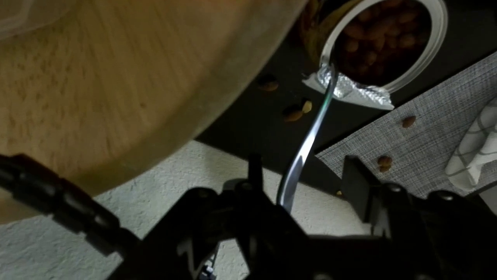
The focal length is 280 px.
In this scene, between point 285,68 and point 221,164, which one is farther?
point 221,164

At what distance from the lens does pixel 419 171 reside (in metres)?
0.438

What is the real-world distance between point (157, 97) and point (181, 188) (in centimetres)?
18.8

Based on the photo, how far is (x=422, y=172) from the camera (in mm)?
441

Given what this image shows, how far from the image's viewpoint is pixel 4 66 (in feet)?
0.421

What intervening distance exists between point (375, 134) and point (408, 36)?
17.6cm

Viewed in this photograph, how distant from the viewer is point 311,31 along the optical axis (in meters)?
0.205

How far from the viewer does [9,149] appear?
11.6cm

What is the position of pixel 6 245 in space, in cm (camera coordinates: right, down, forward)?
(-13.8, 5.9, 16.1)

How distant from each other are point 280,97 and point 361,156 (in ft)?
0.541

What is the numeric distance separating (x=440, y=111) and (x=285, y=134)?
18.8cm

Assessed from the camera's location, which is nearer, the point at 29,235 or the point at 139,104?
the point at 139,104

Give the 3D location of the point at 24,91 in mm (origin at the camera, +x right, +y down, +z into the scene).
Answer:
(-97, -21, 123)

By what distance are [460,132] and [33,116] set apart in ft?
1.487

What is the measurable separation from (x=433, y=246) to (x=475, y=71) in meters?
0.304

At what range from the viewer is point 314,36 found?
0.650ft

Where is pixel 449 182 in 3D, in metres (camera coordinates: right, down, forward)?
(0.329, 0.068, 0.475)

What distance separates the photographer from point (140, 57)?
0.325 feet

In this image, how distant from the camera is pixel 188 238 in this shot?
0.304ft

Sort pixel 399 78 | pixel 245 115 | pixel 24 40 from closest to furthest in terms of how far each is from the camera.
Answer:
pixel 24 40 → pixel 399 78 → pixel 245 115

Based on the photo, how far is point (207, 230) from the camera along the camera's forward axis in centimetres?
11.2

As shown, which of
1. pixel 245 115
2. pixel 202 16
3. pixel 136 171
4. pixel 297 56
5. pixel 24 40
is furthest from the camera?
pixel 245 115

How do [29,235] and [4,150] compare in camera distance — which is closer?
[4,150]
